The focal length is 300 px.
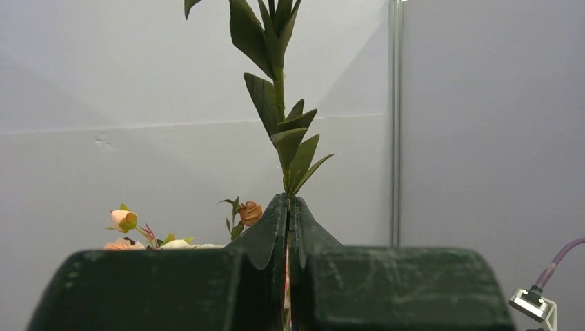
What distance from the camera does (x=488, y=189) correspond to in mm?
794

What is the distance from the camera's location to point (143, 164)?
24.19 inches

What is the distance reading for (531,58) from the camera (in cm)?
68.5

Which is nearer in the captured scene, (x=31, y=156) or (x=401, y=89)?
(x=31, y=156)

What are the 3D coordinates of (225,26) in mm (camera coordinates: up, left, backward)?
(320, 152, -678)

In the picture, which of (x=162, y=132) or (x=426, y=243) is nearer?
(x=162, y=132)

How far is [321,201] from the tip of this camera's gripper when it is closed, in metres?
0.743

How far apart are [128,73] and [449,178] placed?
0.874 m

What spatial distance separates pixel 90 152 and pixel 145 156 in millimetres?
96

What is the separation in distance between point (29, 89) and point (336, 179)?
73.1 centimetres

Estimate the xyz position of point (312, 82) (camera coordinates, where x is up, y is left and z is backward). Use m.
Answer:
(0.232, -0.054, -0.824)

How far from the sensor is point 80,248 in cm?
56.9

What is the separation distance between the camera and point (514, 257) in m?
0.759

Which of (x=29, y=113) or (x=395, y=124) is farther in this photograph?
(x=395, y=124)

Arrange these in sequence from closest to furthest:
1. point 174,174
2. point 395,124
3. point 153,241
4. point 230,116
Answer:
point 153,241 → point 174,174 → point 230,116 → point 395,124

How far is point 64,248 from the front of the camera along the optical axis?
55.5 cm

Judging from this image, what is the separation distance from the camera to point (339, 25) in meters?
0.851

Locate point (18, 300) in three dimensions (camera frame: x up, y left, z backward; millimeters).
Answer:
(-239, 488, -526)

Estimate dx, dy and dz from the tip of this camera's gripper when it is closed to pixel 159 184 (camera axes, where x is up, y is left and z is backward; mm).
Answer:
(-21, 282, -485)

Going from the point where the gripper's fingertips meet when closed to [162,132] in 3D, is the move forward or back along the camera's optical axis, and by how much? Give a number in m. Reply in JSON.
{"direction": "forward", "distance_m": 0.480}

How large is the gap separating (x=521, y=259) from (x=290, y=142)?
888 millimetres

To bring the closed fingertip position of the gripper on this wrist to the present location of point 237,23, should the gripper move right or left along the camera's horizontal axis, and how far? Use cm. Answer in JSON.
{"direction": "left", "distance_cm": 1.9}

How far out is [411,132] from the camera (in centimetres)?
97.3

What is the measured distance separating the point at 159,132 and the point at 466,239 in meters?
0.868

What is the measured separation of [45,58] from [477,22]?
97.1cm

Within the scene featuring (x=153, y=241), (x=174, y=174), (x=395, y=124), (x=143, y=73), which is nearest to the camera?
(x=153, y=241)

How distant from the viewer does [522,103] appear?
2.326 ft
